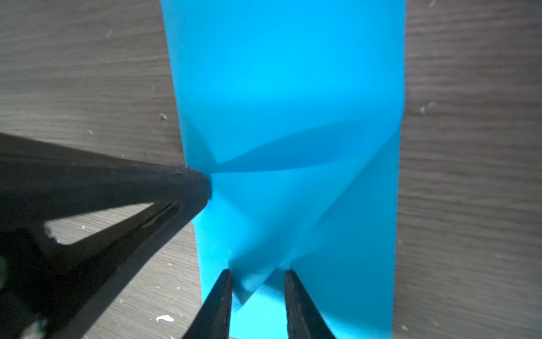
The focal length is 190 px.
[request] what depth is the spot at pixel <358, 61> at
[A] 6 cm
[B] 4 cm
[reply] A
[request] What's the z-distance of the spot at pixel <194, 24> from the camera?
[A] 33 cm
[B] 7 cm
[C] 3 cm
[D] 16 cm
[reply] B
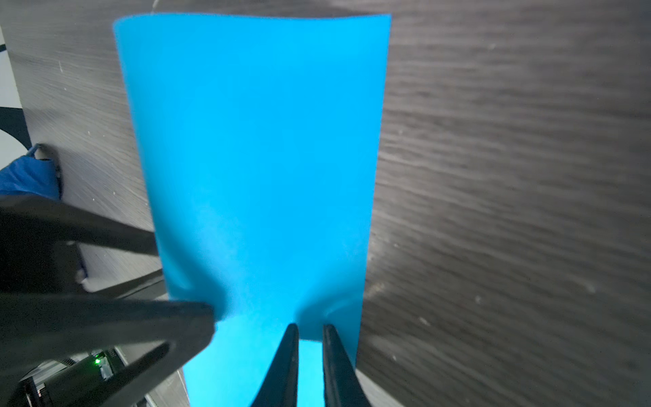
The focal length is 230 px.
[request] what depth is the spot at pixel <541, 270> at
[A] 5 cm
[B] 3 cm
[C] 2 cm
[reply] A
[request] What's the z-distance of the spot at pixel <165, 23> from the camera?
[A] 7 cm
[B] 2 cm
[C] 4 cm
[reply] A
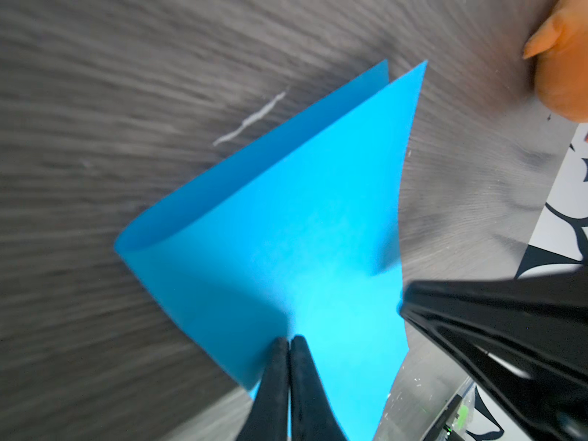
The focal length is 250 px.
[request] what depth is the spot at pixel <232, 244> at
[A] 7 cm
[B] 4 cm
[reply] A
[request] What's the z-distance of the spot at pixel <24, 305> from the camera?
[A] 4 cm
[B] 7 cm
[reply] A
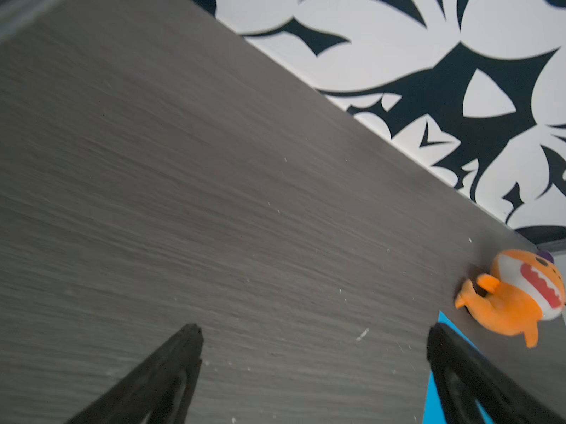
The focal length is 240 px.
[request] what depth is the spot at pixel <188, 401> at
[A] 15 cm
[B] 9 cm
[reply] B
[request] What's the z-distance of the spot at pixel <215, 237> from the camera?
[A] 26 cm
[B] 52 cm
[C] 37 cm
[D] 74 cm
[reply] A
